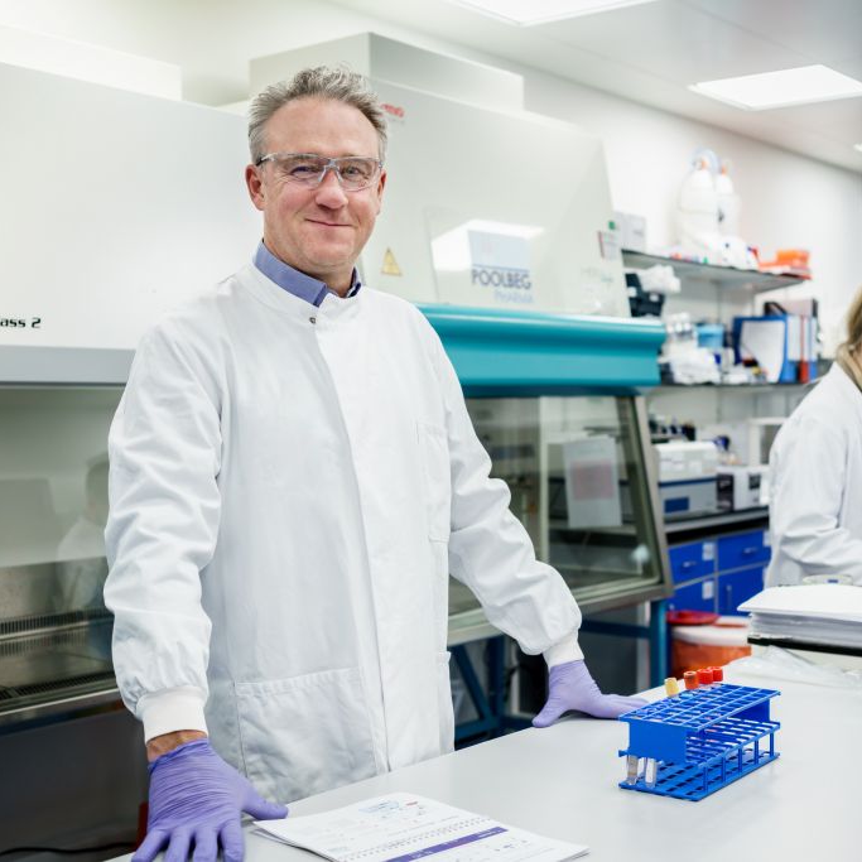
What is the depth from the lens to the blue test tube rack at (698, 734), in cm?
133.8
